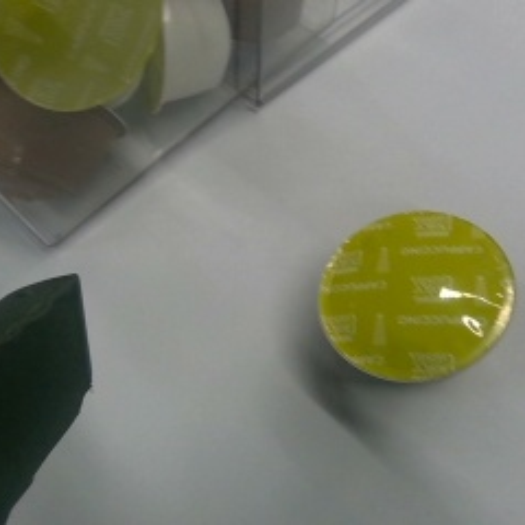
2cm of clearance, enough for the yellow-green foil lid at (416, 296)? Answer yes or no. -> No.
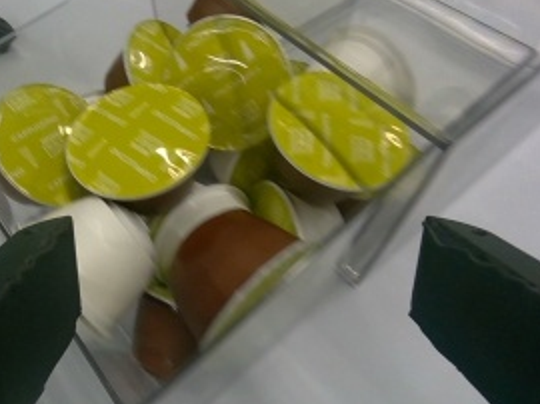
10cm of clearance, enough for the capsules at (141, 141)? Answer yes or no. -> Yes.
